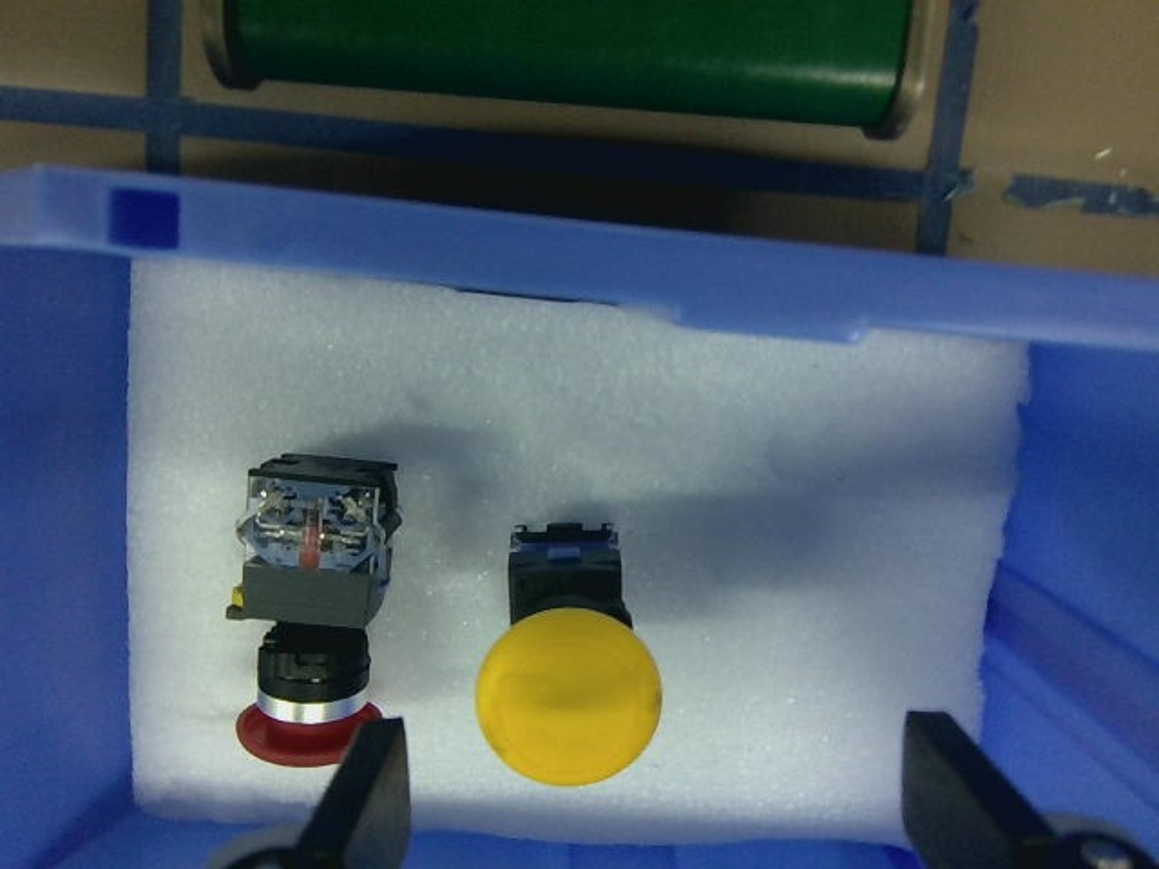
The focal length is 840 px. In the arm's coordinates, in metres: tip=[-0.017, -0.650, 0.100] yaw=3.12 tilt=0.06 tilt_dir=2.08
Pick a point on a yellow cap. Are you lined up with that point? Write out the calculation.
Yellow cap: pixel (569, 683)
Spot straight below the gripper: (641, 695)
Error right in the picture: about -0.015 m
Error up in the picture: about 0.004 m
Picture right, in the arm's axes = (cos(yaw), sin(yaw)) = (cos(3.12), sin(3.12)) = (-1.000, 0.022)
Picture up, in the arm's axes = (-sin(yaw), cos(yaw)) = (-0.022, -1.000)
Move = error right * picture right + error up * picture up = -0.015 * (-1.000, 0.022) + 0.004 * (-0.022, -1.000) = (0.015, -0.004) m
Goal = tip + move = (-0.017, -0.650) + (0.015, -0.004) = (-0.002, -0.654) m
Length of the move = sqrt(0.015^2 + (-0.004)^2) = 0.016 m
Lined up (within 0.02 m)? 0.016 < 0.02, so yes
